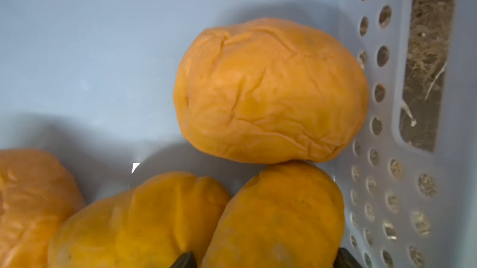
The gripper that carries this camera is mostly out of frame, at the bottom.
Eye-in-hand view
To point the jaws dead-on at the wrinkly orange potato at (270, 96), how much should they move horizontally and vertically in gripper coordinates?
Move the gripper 0.2 centimetres to the right and 6.7 centimetres up.

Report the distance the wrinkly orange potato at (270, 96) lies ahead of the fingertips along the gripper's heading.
The wrinkly orange potato at (270, 96): 1.7 centimetres.

